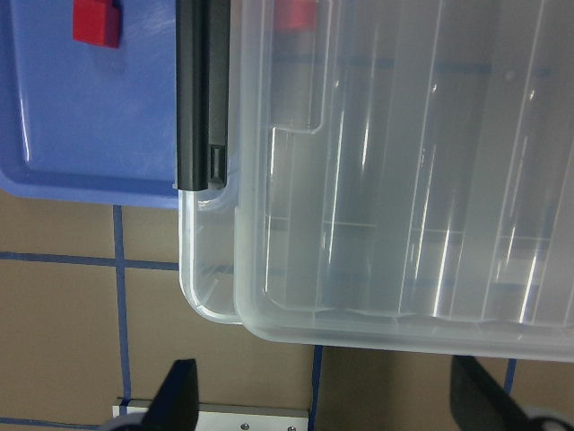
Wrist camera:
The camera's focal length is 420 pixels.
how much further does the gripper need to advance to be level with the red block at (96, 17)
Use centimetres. Approx. 25.5cm
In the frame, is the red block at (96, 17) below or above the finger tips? Above
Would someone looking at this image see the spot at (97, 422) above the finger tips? No
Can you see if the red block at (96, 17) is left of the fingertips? Yes
